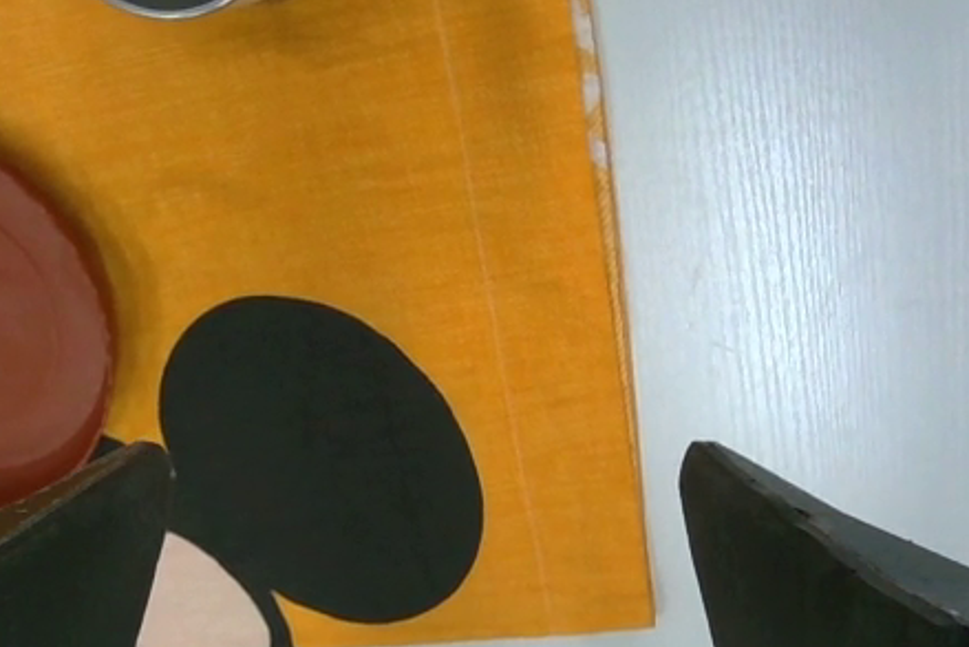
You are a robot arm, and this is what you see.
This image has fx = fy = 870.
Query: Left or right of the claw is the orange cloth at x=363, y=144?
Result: left
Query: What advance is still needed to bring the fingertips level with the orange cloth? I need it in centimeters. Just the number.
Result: 18.4
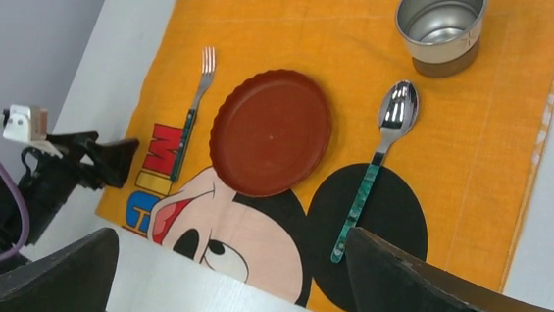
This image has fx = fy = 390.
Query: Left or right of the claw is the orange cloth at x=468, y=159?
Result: right
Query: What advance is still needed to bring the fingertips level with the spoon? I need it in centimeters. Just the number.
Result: 24.3
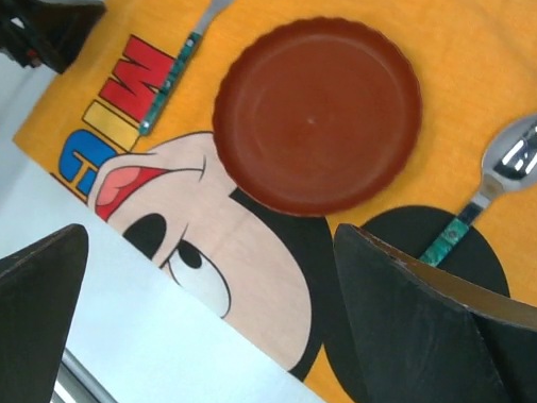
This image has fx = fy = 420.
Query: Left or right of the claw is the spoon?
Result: right
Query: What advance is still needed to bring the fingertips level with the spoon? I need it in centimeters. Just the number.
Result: 12.1
